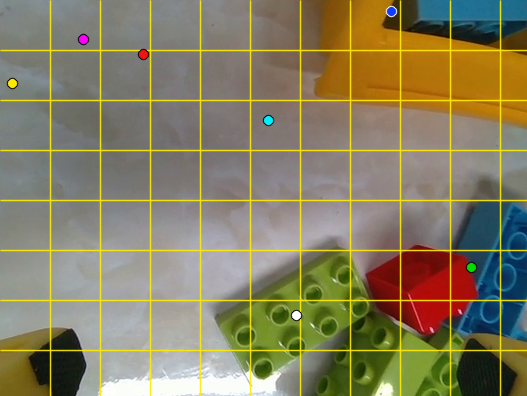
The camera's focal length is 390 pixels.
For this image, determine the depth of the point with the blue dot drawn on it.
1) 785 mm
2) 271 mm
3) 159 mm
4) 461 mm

3

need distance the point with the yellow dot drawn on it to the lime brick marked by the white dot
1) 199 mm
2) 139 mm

2

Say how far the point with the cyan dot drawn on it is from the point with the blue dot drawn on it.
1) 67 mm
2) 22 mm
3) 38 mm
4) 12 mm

1

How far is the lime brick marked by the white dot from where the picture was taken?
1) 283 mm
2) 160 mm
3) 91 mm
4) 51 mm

2

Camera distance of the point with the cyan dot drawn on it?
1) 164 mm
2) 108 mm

1

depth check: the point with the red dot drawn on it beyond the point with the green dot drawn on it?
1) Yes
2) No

2

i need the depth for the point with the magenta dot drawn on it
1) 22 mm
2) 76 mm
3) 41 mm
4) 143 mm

4

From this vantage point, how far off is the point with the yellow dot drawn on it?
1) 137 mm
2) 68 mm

1

